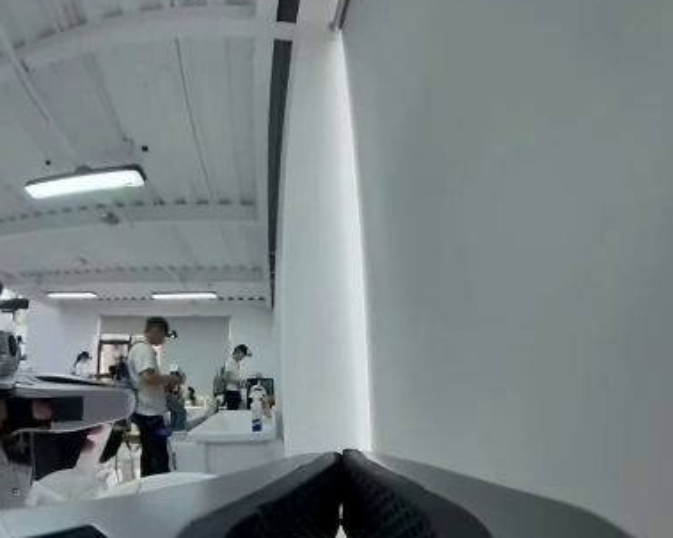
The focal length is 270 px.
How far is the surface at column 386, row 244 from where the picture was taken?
52.6cm.
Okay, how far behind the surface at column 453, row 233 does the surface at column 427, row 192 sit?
6.8cm.
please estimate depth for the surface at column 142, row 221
283.7cm.
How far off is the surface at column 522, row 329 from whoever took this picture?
20.8cm.
